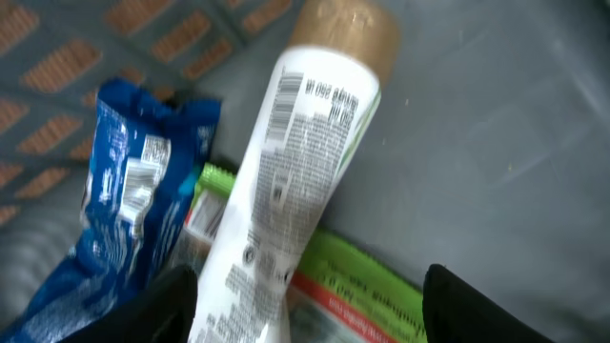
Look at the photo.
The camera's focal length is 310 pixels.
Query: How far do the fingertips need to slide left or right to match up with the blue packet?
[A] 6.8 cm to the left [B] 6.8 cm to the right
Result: [A] 6.8 cm to the left
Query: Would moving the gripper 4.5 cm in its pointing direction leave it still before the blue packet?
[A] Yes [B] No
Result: [A] Yes
